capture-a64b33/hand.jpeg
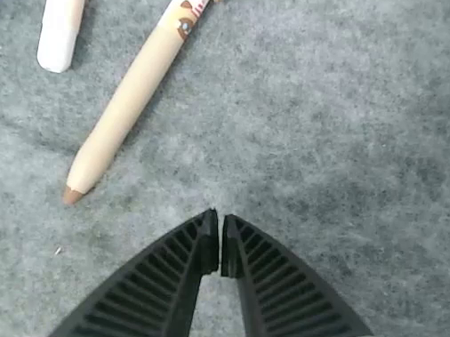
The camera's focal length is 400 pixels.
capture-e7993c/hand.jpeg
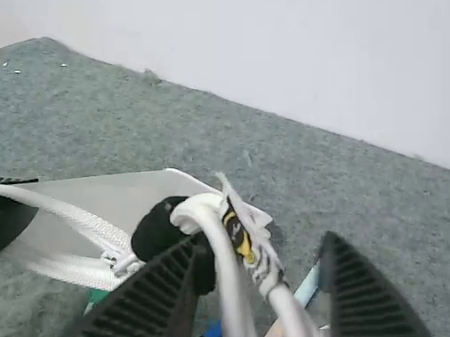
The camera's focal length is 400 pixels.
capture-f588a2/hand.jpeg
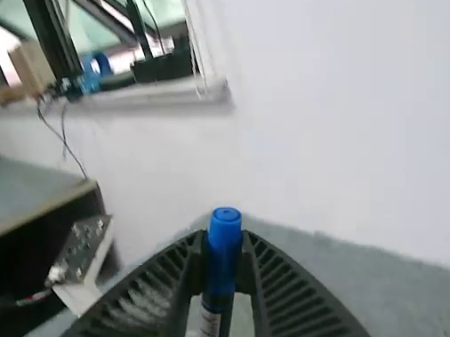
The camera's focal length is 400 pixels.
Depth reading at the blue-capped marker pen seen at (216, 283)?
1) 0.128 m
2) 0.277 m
1
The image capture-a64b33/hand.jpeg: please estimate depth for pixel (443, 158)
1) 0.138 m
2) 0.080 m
1
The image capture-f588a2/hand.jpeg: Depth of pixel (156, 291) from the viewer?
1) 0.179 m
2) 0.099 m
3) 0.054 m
2
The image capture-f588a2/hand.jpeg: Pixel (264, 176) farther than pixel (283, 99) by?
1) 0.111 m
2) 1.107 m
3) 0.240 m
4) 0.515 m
1
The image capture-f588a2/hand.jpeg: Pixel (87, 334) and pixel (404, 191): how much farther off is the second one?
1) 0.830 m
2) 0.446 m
2
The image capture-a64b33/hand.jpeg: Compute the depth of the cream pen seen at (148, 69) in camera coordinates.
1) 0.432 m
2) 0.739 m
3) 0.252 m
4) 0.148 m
4
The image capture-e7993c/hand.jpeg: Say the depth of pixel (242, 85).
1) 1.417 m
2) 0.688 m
2
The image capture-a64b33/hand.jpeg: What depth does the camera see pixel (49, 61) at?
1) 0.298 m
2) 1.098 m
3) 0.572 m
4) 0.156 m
4
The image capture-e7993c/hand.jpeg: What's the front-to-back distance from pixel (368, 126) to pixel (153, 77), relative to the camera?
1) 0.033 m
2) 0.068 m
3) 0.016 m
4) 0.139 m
4
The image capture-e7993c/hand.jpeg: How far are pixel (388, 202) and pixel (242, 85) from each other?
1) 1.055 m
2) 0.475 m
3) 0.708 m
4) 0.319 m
4
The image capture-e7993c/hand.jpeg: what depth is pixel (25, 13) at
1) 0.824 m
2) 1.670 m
1
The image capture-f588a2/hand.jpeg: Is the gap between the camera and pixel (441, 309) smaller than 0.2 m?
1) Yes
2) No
2
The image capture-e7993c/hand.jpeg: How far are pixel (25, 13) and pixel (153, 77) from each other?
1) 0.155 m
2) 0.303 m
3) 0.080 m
2
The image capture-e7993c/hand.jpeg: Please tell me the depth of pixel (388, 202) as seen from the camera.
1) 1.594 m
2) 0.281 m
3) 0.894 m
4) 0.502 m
4
